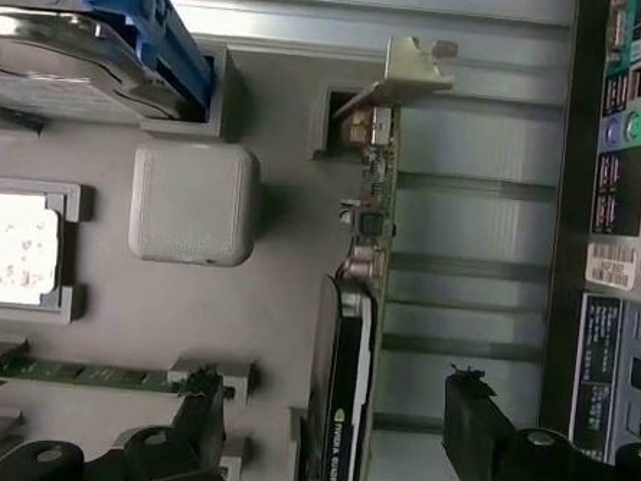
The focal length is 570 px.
Please determine how far apart the gpu near (x=357, y=295) and pixel (x=489, y=419) are. (in millimetres)
=> 82
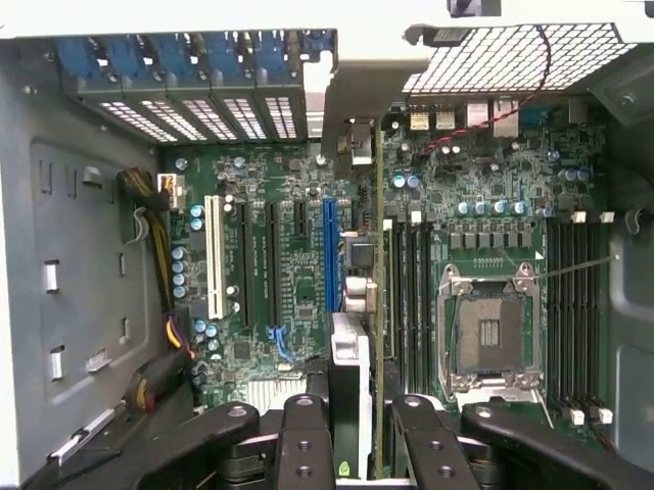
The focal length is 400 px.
Please determine how far apart the gpu near (x=347, y=383) and the square silver processor socket near (x=489, y=332) are. (in millimetres)
=> 208
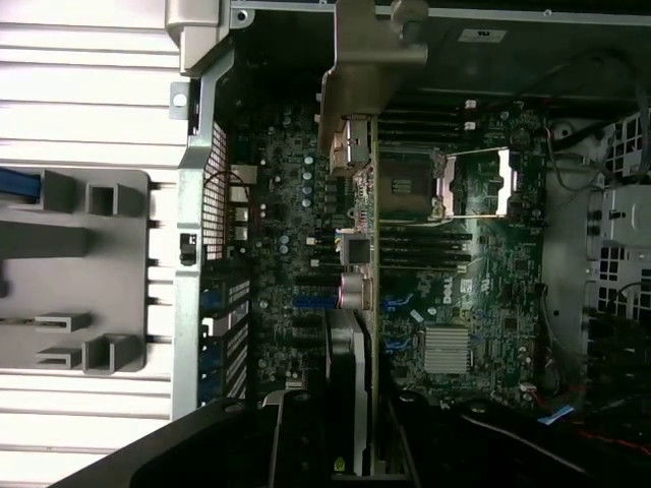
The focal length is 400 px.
Please determine how far apart pixel (x=230, y=153) and the socket near (x=448, y=183) are. (in millimetres)
=> 206
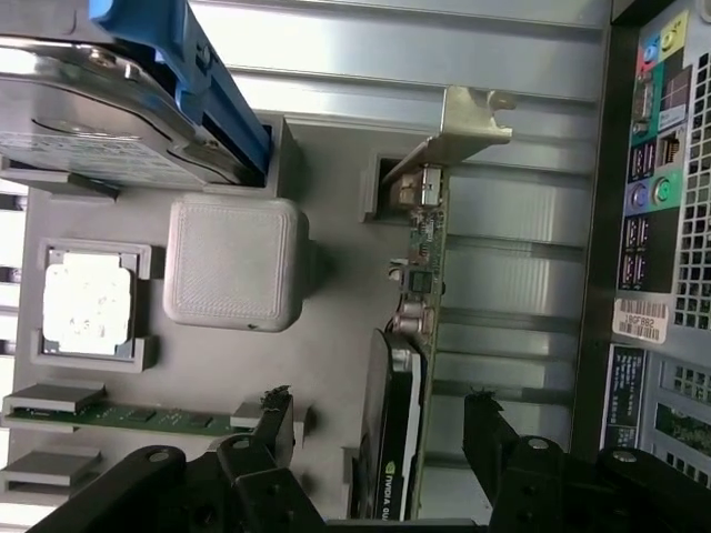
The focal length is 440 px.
Please determine how far apart the gpu near (x=428, y=255) and pixel (x=378, y=347) are. (in millimetres)
=> 48
